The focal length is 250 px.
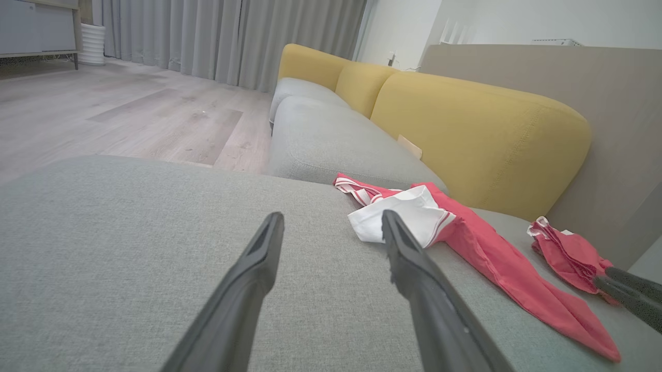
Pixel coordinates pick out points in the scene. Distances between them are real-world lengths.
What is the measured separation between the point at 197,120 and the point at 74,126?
0.678m

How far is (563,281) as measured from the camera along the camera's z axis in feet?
1.304

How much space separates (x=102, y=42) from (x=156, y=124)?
1826 millimetres

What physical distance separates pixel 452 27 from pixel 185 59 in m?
3.079

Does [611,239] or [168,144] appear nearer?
[611,239]

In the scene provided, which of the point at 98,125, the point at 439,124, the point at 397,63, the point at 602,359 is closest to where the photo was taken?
the point at 602,359

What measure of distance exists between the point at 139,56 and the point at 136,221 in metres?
3.912

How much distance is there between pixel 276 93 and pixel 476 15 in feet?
4.861

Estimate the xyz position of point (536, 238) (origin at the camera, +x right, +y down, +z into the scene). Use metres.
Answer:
(0.361, 0.073, 0.433)

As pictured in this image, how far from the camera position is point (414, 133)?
116.8 cm

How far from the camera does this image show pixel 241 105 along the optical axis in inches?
97.05

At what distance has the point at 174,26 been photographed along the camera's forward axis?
292.5 centimetres

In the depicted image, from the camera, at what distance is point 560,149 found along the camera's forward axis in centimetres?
70.6

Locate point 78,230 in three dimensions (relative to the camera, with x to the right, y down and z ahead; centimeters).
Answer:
(-25.2, 3.3, 24.2)

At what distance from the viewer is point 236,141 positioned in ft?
5.229

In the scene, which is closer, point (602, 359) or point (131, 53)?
point (602, 359)

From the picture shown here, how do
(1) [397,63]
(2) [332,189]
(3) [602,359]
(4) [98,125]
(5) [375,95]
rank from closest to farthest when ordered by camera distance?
(3) [602,359] → (2) [332,189] → (4) [98,125] → (5) [375,95] → (1) [397,63]

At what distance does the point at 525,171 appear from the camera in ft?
2.375

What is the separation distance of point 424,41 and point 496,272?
1.947 metres

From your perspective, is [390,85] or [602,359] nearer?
[602,359]

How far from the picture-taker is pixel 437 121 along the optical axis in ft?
3.357

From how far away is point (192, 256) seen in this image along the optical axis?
248 mm

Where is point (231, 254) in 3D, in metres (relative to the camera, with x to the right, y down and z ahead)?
(-0.104, 0.060, 0.263)
